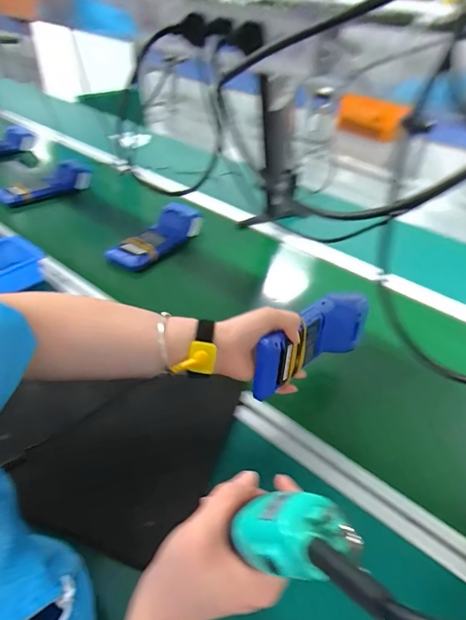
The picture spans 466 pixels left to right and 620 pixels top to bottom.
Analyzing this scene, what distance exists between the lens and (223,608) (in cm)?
24.3

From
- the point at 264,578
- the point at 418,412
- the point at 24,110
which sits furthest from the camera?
the point at 24,110

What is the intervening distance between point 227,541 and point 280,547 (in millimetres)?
64

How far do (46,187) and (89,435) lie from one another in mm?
656

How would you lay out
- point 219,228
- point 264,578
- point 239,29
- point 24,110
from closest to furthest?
point 264,578 → point 239,29 → point 219,228 → point 24,110

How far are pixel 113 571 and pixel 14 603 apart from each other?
0.151 m

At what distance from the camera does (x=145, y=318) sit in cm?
39.2

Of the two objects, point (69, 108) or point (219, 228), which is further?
point (69, 108)

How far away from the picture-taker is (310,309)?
0.490m

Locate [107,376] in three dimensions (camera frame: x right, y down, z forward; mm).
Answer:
(-126, 67, 393)

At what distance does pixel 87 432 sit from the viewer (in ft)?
1.434

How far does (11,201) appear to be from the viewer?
0.837 metres

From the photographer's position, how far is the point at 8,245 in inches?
25.02

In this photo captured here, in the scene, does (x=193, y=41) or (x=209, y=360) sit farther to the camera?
(x=193, y=41)

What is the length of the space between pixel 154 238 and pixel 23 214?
13.12 inches

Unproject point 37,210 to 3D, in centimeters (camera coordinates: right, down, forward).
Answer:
(-43.9, -22.3, 87.5)

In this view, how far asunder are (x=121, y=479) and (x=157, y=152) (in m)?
0.998

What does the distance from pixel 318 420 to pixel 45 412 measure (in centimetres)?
52.8

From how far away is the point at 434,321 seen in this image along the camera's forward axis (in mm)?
724

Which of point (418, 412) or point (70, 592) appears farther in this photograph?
point (418, 412)

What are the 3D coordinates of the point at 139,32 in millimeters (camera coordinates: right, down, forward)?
(-145, -434, 609)

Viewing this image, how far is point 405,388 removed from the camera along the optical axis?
72.6 centimetres

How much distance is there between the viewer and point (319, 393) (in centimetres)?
78.9
